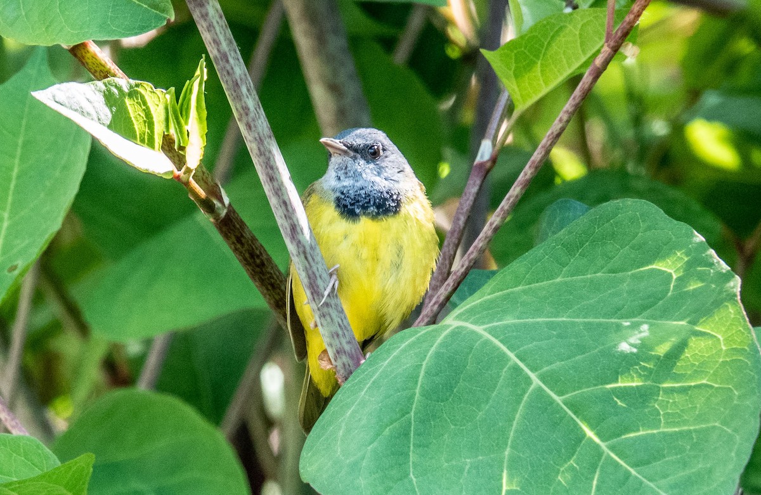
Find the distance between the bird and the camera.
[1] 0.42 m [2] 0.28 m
1
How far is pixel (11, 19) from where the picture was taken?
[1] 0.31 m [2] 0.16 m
1
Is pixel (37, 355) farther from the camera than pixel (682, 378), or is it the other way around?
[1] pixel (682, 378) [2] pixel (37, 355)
2
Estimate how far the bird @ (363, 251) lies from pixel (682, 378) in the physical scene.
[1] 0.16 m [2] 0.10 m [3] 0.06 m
1
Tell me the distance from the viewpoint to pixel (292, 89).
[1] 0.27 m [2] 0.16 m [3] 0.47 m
3
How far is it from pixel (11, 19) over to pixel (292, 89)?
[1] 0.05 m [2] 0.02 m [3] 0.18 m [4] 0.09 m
3
